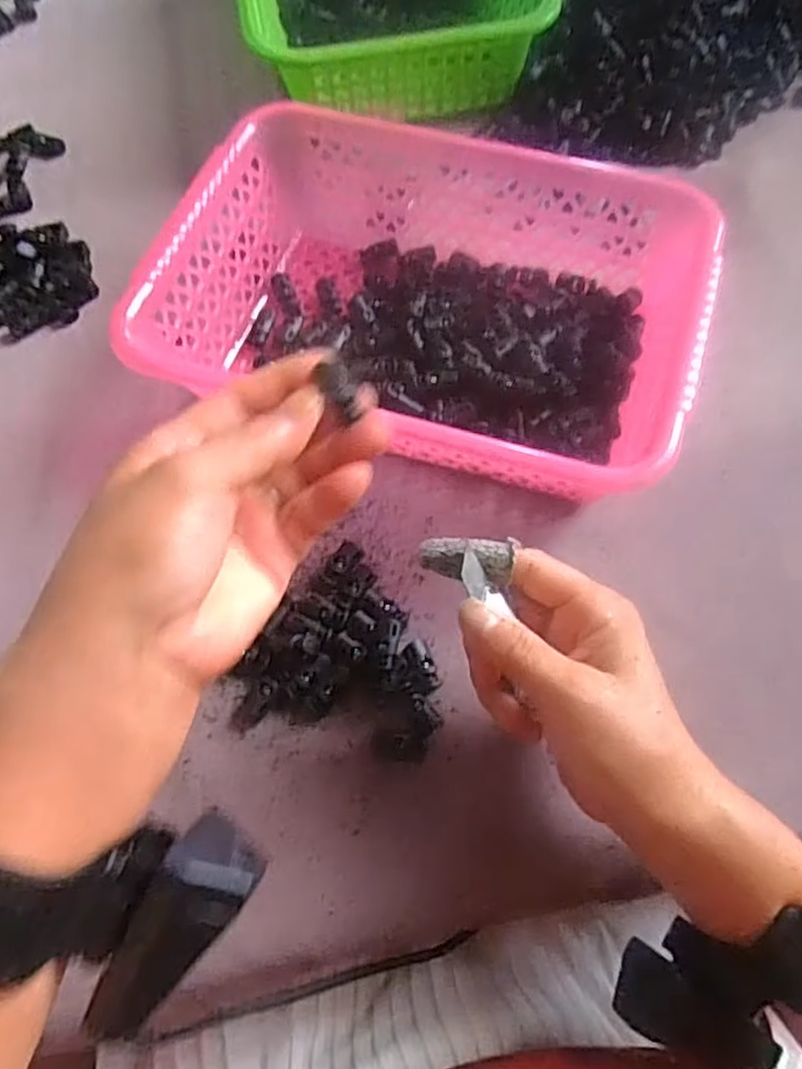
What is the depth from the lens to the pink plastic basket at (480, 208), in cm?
43.6
